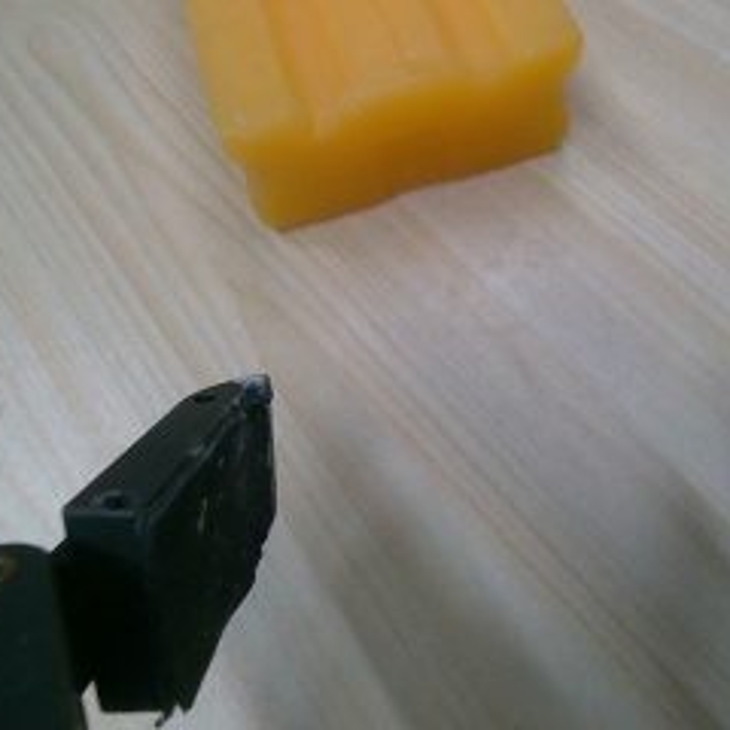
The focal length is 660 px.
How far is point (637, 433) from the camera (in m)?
0.127
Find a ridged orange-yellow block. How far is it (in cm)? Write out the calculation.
Location: (378, 98)
Edge pixels: (214, 114), (567, 114)
Size in the image = 567 - 214 = 353 px
Real size: about 7.3 cm
Depth = focal length * real size / size in the image = 660 * 7.3 / 353 = 13.6 cm
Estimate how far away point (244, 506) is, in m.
0.082
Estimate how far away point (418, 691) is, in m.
0.111
